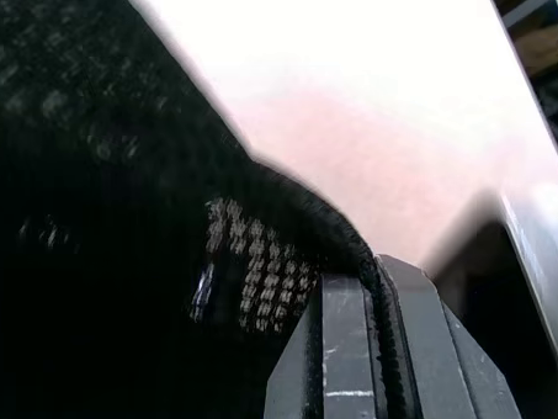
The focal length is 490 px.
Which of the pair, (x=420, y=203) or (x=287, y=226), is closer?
(x=287, y=226)

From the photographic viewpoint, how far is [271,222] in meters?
0.097

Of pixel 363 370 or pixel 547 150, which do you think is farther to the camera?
pixel 547 150

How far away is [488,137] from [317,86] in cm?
21.7

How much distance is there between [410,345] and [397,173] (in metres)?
0.263

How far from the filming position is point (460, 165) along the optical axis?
0.371m

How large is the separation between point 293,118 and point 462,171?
0.175 metres

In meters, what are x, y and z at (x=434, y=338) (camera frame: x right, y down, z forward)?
(0.020, 0.017, 0.060)

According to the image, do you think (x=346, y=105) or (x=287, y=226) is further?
(x=346, y=105)

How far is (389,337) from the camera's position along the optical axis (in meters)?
0.062

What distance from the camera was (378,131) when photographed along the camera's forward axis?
31.0cm

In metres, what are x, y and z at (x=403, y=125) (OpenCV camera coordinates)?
(0.086, -0.058, 0.332)

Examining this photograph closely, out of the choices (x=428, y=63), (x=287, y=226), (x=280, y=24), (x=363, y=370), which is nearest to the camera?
(x=363, y=370)

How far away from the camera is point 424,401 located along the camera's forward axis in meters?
0.052

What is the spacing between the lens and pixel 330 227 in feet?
0.276

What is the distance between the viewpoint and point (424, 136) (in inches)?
13.67

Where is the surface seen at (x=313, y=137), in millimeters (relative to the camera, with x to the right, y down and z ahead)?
(19, -39, 266)

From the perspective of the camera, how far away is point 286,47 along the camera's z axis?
10.75 inches

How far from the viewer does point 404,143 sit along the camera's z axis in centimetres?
32.7

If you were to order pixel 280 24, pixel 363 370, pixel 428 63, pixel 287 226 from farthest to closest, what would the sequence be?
pixel 428 63 → pixel 280 24 → pixel 287 226 → pixel 363 370

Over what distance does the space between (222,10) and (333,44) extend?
8.3cm

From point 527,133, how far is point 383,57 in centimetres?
24.3
